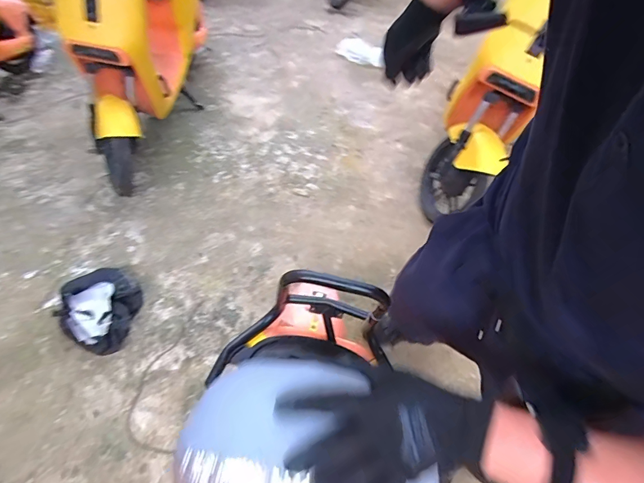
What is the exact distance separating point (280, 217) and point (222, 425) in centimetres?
141.1

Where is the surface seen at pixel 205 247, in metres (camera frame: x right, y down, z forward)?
(-0.505, 0.027, 1.649)

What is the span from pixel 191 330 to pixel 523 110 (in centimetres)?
148.5

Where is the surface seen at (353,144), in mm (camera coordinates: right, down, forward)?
(172, -534, 2080)

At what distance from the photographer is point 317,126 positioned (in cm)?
221.9

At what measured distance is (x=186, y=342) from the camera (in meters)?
1.358

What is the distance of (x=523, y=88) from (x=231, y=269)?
4.172 feet

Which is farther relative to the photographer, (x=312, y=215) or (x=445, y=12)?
(x=312, y=215)

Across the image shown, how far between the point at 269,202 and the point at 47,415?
1.142 m

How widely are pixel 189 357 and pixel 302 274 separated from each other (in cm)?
95.2

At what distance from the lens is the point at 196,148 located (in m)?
2.074

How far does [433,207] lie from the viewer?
5.408 feet

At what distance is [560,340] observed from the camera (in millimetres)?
365

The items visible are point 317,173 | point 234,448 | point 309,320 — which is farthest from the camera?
point 317,173

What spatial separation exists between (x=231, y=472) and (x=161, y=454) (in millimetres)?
988

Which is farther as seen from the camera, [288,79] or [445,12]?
[288,79]

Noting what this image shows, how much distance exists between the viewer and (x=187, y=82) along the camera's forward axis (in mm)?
2390

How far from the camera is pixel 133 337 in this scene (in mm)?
1358

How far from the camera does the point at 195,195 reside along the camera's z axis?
1.853m

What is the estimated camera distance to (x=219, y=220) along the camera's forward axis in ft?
5.746

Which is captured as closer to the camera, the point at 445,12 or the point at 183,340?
the point at 445,12

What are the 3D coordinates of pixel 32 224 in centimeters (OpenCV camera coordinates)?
(-126.2, -7.4, 166.2)

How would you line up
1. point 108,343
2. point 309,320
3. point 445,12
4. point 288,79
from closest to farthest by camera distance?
1. point 445,12
2. point 309,320
3. point 108,343
4. point 288,79
